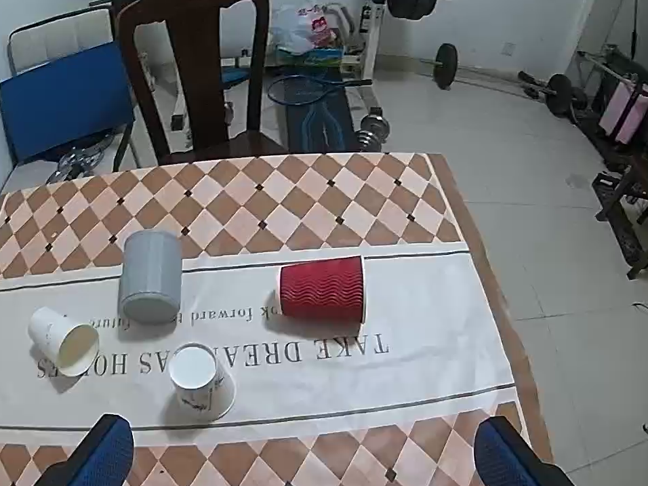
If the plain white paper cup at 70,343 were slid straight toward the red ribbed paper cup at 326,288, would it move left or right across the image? right
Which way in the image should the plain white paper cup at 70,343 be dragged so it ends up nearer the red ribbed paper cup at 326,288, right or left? right
